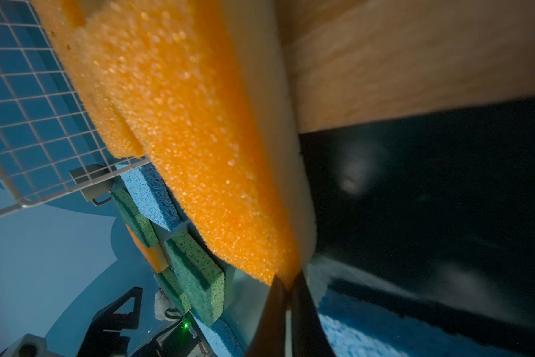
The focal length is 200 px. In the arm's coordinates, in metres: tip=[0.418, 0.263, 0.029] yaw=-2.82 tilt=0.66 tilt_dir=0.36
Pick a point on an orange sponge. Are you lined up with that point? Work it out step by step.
Orange sponge: at (60, 14)
Where the gripper would land if it went straight down: (302, 261)
Error right in the picture: about -0.116 m
Error up in the picture: about 0.105 m
Picture right, in the arm's axes = (cos(yaw), sin(yaw)) = (cos(-2.82), sin(-2.82)) = (-0.949, -0.316)
Picture up, in the arm's axes = (-sin(yaw), cos(yaw)) = (0.316, -0.949)
Move = error right * picture right + error up * picture up = -0.116 * (-0.949, -0.316) + 0.105 * (0.316, -0.949) = (0.143, -0.063) m
New position = tip + move = (0.418, 0.263) + (0.143, -0.063) = (0.561, 0.200) m
Length of the move = sqrt(0.143^2 + (-0.063)^2) = 0.156 m
Lined up (within 0.02 m)? 0.156 >= 0.02, so no
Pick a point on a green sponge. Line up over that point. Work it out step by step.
Green sponge: at (139, 223)
Where the gripper would land if it went straight down: (302, 261)
Error right in the picture: about -0.306 m
Error up in the picture: about -0.140 m (as if seen from straight overhead; perspective puts the point's pixel above the landing spot)
Picture right, in the arm's axes = (cos(yaw), sin(yaw)) = (cos(-2.82), sin(-2.82)) = (-0.949, -0.316)
Picture up, in the arm's axes = (-sin(yaw), cos(yaw)) = (0.316, -0.949)
Move = error right * picture right + error up * picture up = -0.306 * (-0.949, -0.316) + (-0.140) * (0.316, -0.949) = (0.246, 0.230) m
New position = tip + move = (0.418, 0.263) + (0.246, 0.230) = (0.664, 0.493) m
Length of the move = sqrt(0.246^2 + 0.230^2) = 0.337 m
Already lined up (within 0.02 m)? 0.337 >= 0.02, so no
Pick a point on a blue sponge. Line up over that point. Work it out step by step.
Blue sponge: at (143, 180)
Where the gripper would land if it went straight down: (302, 261)
Error right in the picture: about -0.176 m
Error up in the picture: about -0.011 m (as if seen from straight overhead; perspective puts the point's pixel above the landing spot)
Picture right, in the arm's axes = (cos(yaw), sin(yaw)) = (cos(-2.82), sin(-2.82)) = (-0.949, -0.316)
Picture up, in the arm's axes = (-sin(yaw), cos(yaw)) = (0.316, -0.949)
Move = error right * picture right + error up * picture up = -0.176 * (-0.949, -0.316) + (-0.011) * (0.316, -0.949) = (0.164, 0.066) m
New position = tip + move = (0.418, 0.263) + (0.164, 0.066) = (0.582, 0.329) m
Length of the move = sqrt(0.164^2 + 0.066^2) = 0.177 m
Already lined up (within 0.02 m)? 0.177 >= 0.02, so no
